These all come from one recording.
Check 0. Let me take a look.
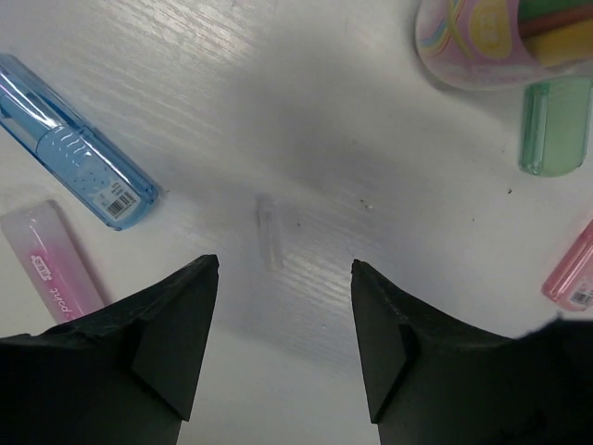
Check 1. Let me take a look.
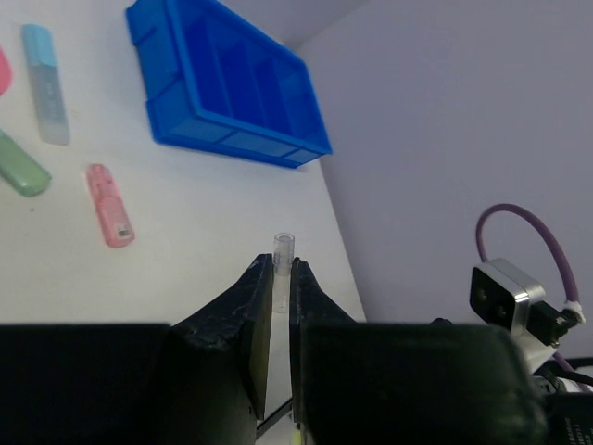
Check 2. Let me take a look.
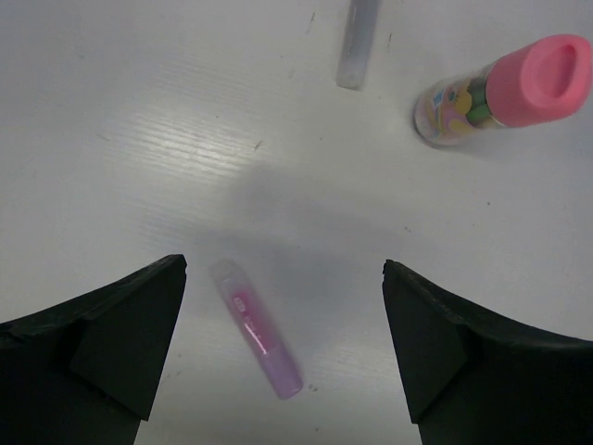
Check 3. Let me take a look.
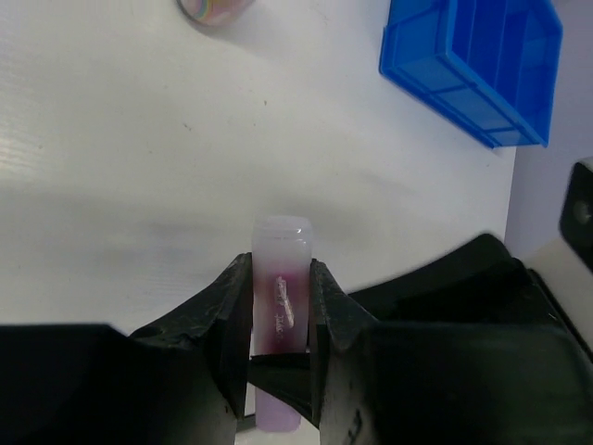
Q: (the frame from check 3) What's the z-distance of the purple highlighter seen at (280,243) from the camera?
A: 13.7 centimetres
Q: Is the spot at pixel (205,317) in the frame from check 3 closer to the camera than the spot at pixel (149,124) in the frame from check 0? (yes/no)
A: Yes
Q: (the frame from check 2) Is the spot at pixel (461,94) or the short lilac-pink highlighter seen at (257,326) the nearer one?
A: The spot at pixel (461,94)
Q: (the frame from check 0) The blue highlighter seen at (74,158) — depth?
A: 14.8 centimetres
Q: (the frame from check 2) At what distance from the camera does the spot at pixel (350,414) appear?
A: 32.4 centimetres
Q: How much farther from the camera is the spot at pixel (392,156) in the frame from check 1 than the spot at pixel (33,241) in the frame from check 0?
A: 62.3 centimetres
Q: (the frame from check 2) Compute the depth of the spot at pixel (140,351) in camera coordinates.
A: 10.9 centimetres
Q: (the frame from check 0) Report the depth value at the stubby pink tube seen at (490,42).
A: 10.8 centimetres
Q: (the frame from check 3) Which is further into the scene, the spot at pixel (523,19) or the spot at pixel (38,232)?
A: The spot at pixel (523,19)
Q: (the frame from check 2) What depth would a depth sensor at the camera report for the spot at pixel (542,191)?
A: 32.3 centimetres
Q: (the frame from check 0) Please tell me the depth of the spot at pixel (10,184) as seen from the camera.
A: 16.1 centimetres
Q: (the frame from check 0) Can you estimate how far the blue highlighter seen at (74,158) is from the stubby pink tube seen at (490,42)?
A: 15.7 centimetres
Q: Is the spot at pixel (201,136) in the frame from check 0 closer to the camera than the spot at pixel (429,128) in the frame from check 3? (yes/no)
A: Yes
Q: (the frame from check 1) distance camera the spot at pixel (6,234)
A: 28.3 centimetres
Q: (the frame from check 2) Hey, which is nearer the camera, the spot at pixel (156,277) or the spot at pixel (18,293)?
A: The spot at pixel (156,277)
